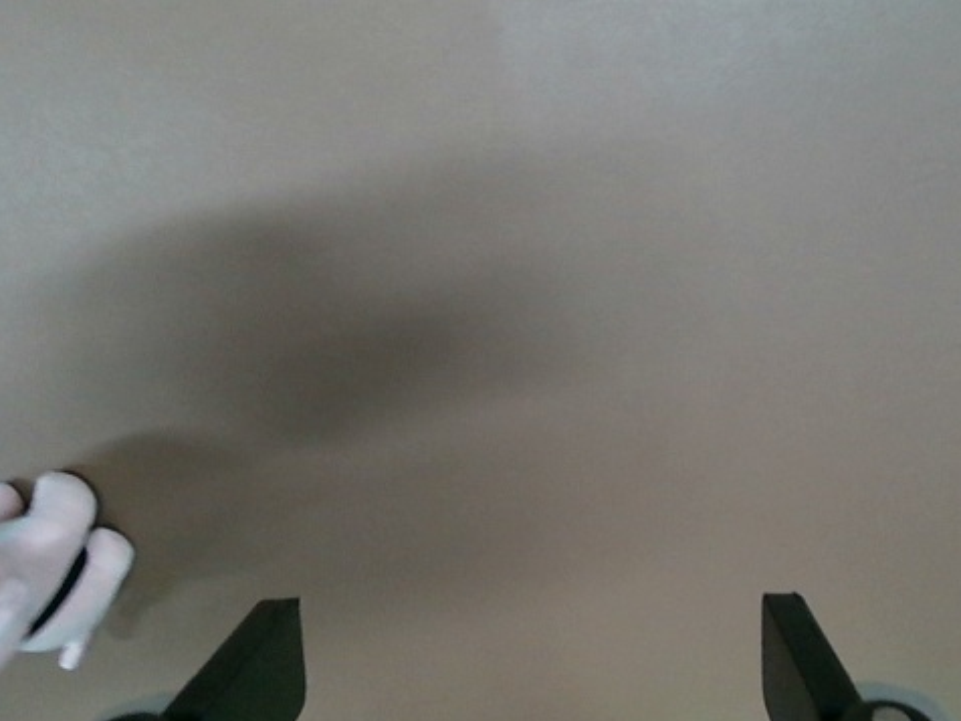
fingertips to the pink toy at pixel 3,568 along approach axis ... 28 cm
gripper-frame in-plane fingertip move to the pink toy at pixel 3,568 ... left 33 cm, then down 12 cm
